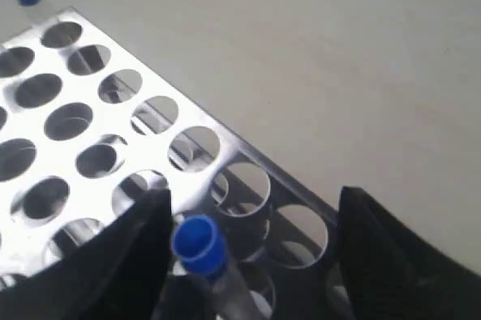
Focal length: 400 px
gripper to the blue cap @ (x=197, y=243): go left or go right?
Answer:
From what I can see, left.
